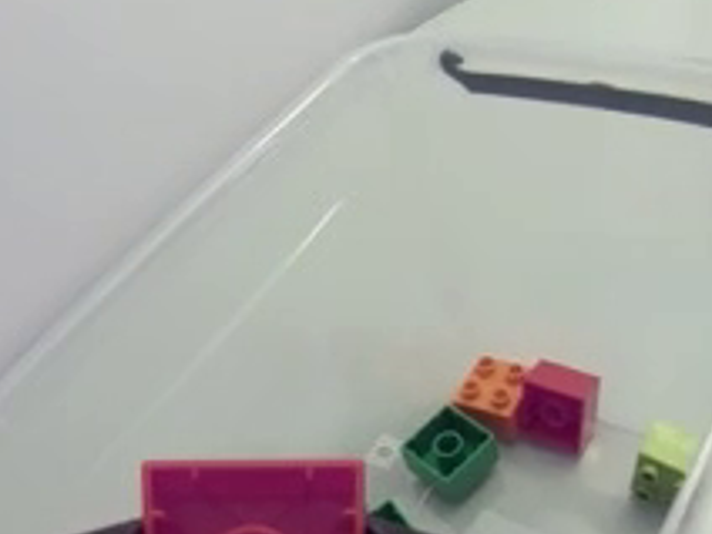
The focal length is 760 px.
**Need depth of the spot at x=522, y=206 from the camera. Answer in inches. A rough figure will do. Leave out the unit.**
13

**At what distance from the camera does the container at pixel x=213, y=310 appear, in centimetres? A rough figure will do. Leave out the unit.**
25

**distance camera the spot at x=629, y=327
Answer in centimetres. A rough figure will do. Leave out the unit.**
38

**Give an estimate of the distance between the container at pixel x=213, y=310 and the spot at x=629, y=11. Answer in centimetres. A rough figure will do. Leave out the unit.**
57

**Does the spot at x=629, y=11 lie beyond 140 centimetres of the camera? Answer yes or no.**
No

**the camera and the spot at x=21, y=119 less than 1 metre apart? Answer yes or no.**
Yes

